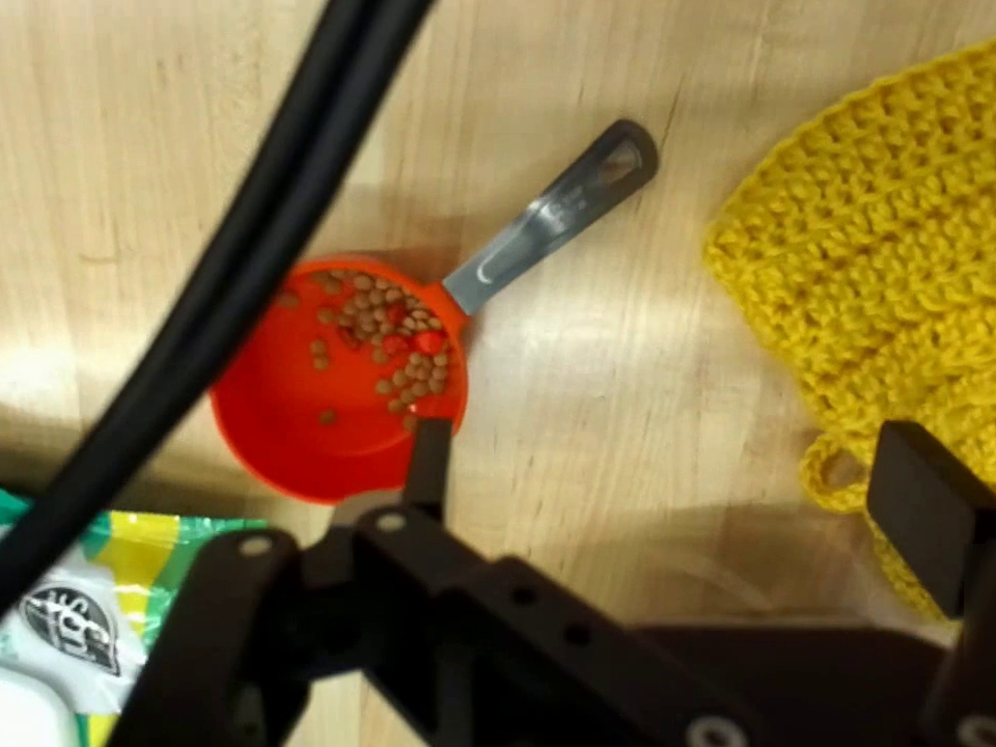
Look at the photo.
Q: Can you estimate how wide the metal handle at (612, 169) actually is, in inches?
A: Something like 0.6 inches.
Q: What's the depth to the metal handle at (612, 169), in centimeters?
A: Around 22.9 centimeters.
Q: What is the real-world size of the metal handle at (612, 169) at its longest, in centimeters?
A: 7.6 centimeters end to end.
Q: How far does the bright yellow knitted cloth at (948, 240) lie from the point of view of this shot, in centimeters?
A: Depth: 19.8 centimeters.
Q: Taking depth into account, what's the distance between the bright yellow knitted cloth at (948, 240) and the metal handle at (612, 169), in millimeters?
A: 93 millimeters
